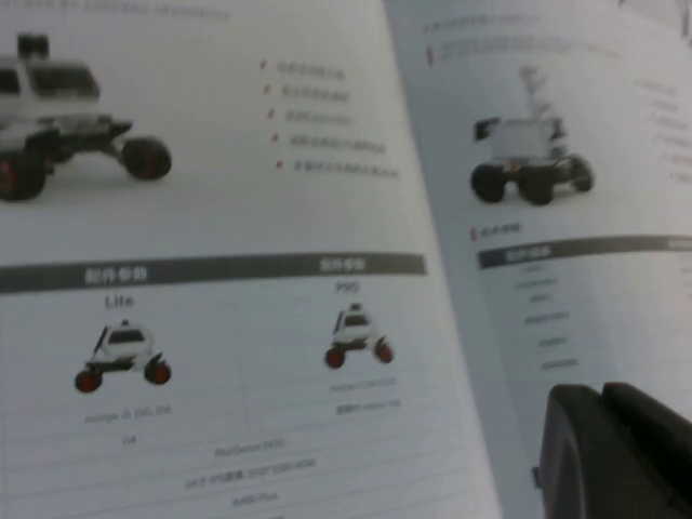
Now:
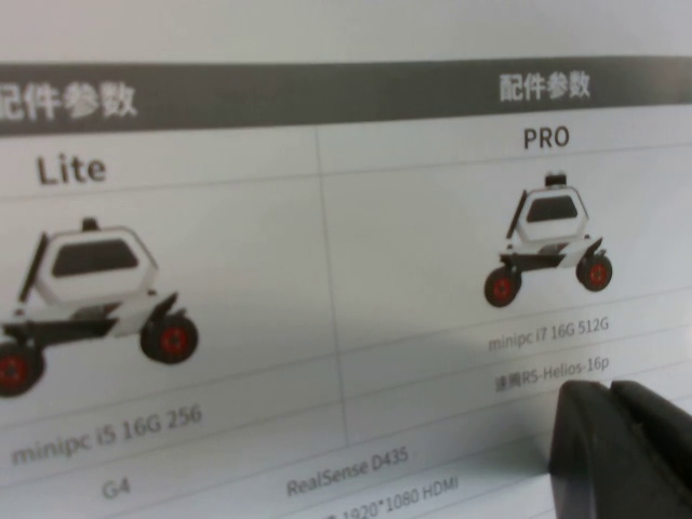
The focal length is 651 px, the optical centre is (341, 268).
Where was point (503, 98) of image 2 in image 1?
[322, 269]
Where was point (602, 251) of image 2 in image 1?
[386, 342]
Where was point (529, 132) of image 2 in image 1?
[339, 284]
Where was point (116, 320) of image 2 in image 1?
[133, 363]
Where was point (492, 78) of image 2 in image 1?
[316, 260]
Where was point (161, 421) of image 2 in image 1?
[152, 410]
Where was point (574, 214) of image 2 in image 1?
[368, 323]
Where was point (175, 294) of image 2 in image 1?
[161, 353]
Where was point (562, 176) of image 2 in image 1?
[359, 305]
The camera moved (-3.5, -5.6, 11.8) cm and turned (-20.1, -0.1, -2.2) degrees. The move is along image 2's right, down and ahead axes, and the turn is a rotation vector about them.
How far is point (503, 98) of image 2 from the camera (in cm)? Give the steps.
Match in image 1: (322, 269)
Lens distortion: small
With the camera's turn undone = (322, 269) rotated by (20.1, 0.1, 2.2) degrees = (327, 30)
Disparity in x = 327 − 503 = -176 px
Pixels from centre = 327 − 341 = -14 px
Depth = (focal length × move right − pixels from centre × move ahead) ÷ disparity = (651 × (-3.5) − (-14) × 11.8) ÷ (-176) = (-2278.5 − (-165.2)) ÷ (-176) = -2113.3 ÷ (-176) = 12.0 cm
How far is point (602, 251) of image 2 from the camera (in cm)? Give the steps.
Match in image 1: (386, 342)
Lens distortion: small
With the camera's turn undone = (386, 342) rotated by (20.1, 0.1, 2.2) degrees = (390, 112)
Disparity in x = 390 − 602 = -212 px
Pixels from centre = 390 − 341 = 49 px
Depth = (focal length × move right − pixels from centre × move ahead) ÷ disparity = (651 × (-3.5) − 49 × 11.8) ÷ (-212) = (-2278.5 − 578.2) ÷ (-212) = -2856.7 ÷ (-212) = 13.5 cm
